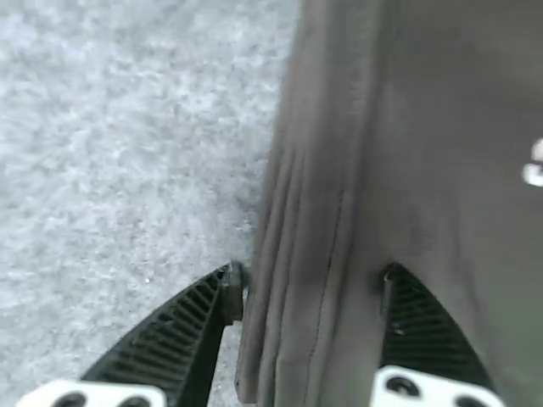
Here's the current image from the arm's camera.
How far does the camera sit from the point at (250, 212)?
A: 62 mm B: 115 mm C: 33 mm
=> B
How far back from the lens is the point at (36, 140)?
A: 38 mm B: 168 mm C: 102 mm D: 62 mm
=> C
What is the depth value of the point at (538, 48)?
A: 92 mm B: 53 mm
=> A
Is the camera more than 52 mm away from the point at (479, 321)?
A: No B: Yes
=> B
What's the camera depth reading for the point at (346, 173)?
A: 51 mm B: 107 mm
=> B
